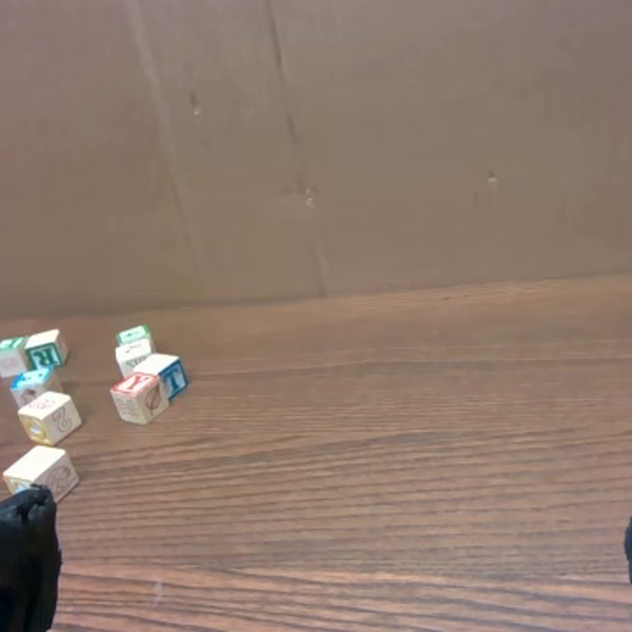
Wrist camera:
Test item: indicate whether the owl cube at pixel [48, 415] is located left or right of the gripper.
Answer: left
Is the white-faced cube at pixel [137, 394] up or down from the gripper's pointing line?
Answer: down
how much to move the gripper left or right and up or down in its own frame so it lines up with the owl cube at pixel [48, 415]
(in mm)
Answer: 249 mm left; 191 mm down
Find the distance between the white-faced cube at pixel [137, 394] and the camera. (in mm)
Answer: 461 mm
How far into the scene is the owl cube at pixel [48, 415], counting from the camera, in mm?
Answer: 454 mm
